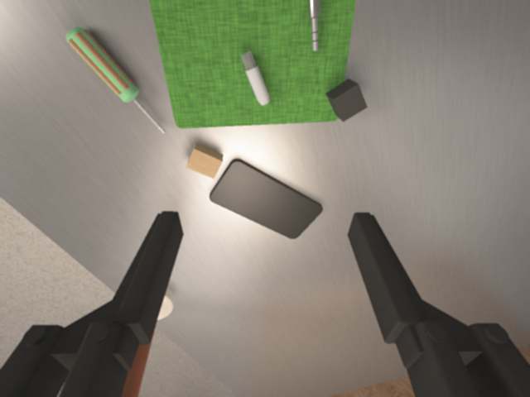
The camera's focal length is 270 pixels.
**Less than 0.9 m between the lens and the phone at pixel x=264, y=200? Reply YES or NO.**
YES.

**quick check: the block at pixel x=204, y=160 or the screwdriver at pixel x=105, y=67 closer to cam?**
The screwdriver.

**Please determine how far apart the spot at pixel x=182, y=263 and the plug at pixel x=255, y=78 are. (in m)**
~0.316 m.

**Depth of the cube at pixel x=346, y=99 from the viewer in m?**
~0.290 m.

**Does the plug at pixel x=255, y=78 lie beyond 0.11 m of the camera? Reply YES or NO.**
YES.

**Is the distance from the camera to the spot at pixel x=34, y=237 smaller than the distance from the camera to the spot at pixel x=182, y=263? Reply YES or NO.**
NO.

